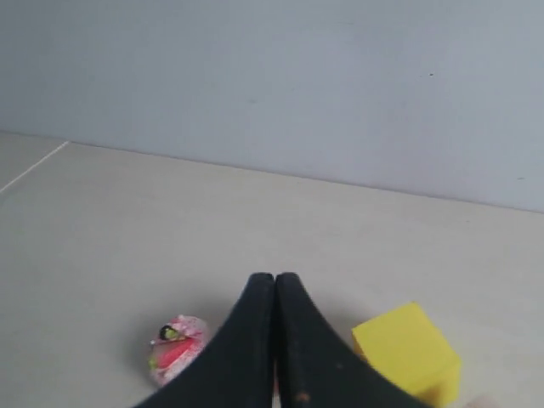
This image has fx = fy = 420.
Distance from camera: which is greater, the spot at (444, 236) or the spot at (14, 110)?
the spot at (14, 110)
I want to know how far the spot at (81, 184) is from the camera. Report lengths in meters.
0.785m
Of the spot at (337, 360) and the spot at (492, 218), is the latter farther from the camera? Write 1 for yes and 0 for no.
1
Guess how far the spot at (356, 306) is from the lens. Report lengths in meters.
0.448m
